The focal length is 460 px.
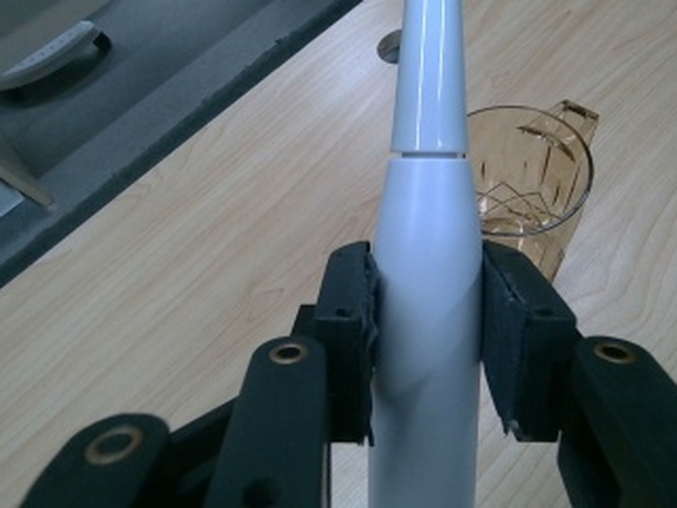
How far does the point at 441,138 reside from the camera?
3.57 inches

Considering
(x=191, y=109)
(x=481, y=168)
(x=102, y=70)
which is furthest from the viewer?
(x=102, y=70)

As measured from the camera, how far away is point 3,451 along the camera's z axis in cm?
32.4

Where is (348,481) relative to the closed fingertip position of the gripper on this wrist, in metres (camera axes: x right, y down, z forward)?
(-0.014, 0.120, 0.144)

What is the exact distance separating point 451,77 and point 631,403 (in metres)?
0.067

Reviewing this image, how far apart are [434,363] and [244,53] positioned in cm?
156.3

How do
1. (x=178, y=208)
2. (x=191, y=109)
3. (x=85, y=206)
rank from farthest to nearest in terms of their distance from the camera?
(x=191, y=109) → (x=85, y=206) → (x=178, y=208)

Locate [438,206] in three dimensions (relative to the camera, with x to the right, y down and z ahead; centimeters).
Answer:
(2.0, -0.9, 9.0)

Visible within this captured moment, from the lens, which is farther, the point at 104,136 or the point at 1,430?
the point at 104,136

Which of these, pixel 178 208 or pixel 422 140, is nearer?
pixel 422 140

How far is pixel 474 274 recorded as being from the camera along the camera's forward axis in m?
0.093

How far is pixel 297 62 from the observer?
442 millimetres

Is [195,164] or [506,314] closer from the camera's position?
[506,314]

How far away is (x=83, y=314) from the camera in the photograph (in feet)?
1.191

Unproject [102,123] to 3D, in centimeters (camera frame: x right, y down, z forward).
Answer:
(-72.4, -40.2, 147.7)

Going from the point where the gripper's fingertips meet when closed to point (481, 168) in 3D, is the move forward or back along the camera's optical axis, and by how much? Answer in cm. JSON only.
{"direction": "forward", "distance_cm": 15.4}

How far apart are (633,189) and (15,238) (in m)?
1.458

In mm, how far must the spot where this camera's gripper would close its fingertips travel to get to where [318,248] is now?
227

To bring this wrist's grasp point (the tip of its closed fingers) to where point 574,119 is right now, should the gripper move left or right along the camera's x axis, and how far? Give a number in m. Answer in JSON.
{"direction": "right", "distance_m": 0.105}

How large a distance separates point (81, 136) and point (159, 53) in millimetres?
380

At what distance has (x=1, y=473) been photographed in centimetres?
31.7

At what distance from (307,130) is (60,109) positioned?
151.4 cm

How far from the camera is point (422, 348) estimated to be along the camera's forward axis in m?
0.091

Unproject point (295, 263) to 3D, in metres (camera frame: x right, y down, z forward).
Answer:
(-0.030, 0.007, 0.335)

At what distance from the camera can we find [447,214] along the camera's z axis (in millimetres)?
90

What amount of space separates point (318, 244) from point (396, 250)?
24.8 centimetres

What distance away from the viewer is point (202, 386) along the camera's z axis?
1.013ft
